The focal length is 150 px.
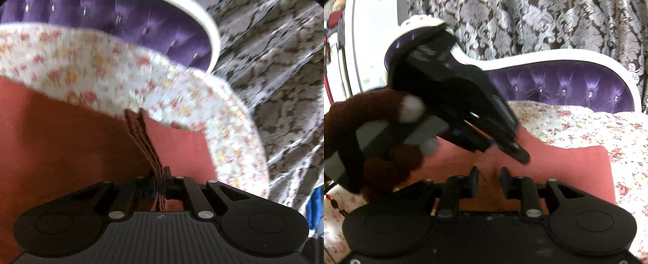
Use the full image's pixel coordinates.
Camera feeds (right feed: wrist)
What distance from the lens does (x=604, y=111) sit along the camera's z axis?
16.39 inches

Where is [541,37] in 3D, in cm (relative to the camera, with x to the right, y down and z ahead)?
(19.8, -36.2, 47.8)

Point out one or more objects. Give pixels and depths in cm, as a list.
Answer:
- purple headboard (557, 85): 48.5 cm

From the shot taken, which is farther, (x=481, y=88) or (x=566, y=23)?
(x=566, y=23)

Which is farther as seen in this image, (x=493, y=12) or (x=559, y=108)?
(x=493, y=12)

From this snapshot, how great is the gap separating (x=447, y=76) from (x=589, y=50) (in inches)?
21.75

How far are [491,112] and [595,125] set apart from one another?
0.365 metres

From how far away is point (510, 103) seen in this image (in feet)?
1.794

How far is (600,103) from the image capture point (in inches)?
16.50

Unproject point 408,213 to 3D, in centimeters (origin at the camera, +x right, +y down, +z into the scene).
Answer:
(-3.4, 3.4, 5.0)

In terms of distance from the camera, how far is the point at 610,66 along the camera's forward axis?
1.214 ft

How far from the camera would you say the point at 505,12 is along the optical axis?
49.8 centimetres

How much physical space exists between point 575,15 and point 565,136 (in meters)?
0.494

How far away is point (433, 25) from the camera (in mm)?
655

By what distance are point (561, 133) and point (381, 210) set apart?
356 millimetres

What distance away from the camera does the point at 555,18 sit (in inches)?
16.17

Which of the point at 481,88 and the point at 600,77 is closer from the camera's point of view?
the point at 481,88

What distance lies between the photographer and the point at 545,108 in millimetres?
481
